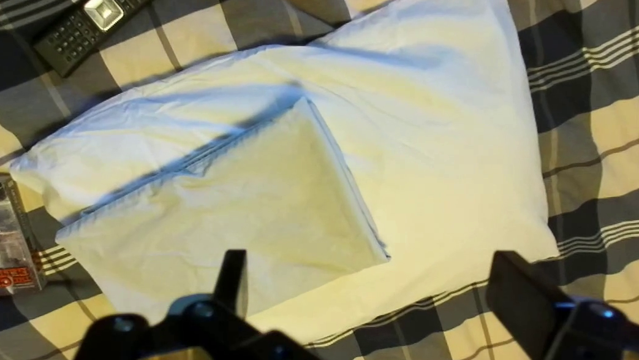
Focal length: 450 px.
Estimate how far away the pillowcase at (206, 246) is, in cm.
59.9
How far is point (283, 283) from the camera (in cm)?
62.5
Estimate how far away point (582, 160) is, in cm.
69.4
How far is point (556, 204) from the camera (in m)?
0.727
